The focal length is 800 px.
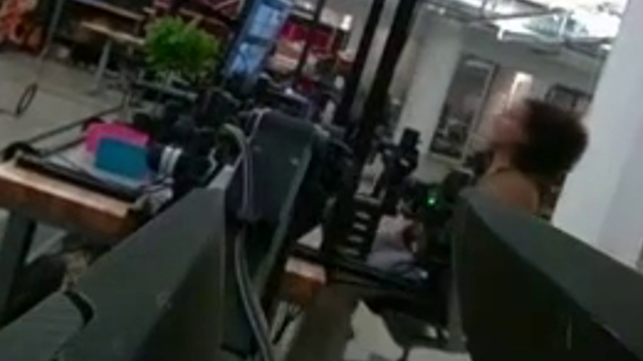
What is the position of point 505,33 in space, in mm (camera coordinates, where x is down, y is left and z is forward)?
(-1020, -1264, 5505)

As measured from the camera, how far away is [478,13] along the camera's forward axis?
5.476 metres

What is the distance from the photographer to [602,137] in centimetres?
509.6

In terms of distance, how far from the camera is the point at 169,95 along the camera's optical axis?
248.1 centimetres

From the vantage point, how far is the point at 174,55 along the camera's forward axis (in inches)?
97.21

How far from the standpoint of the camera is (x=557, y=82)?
5559 mm

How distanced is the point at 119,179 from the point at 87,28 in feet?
12.749

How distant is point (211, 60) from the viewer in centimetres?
251.5

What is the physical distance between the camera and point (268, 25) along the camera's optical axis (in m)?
3.185

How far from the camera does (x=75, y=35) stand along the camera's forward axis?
5.546 m

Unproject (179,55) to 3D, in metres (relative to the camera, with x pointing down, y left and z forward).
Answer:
(-0.393, 0.447, 2.470)

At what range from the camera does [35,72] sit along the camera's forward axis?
5.661 meters

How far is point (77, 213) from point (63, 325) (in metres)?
1.705

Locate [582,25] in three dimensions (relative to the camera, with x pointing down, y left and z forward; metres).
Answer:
(-1.067, -1.785, 5.498)
